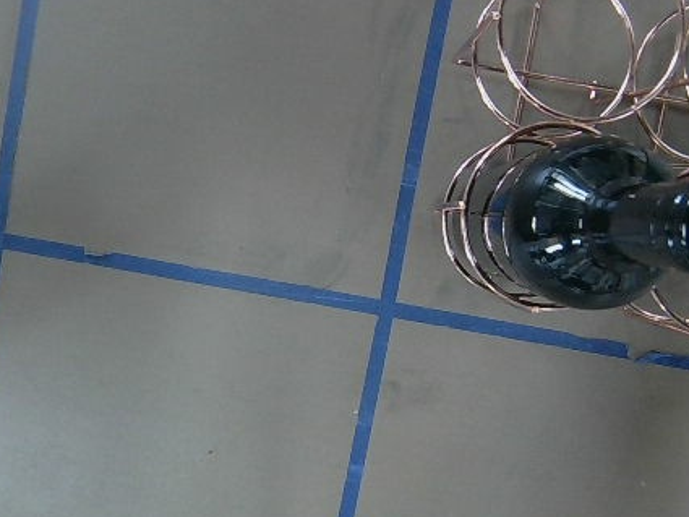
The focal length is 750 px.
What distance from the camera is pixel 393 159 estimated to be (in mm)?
465

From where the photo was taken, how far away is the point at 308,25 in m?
0.46

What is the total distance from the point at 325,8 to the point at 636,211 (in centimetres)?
27.6

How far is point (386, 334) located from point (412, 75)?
15.8cm

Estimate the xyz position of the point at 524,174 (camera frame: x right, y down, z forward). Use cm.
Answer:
(7.3, -3.4, 31.0)

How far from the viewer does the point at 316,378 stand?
0.47 metres

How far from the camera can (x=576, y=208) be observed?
28.8 centimetres

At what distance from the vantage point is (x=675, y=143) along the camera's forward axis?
0.47 m

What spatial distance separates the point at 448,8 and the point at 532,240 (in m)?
0.22

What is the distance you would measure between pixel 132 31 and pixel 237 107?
0.08 metres

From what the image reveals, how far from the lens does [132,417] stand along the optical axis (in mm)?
467

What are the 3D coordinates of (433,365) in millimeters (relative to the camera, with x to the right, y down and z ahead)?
(56, 67, 469)

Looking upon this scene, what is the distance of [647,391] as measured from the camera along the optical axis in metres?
0.47

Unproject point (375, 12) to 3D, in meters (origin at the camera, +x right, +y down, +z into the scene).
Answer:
(0.018, -0.147, 0.461)

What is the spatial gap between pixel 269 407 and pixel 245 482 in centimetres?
5.1

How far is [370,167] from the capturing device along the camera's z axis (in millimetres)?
464

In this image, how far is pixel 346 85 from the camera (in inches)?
18.20

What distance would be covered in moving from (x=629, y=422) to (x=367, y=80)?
0.27m
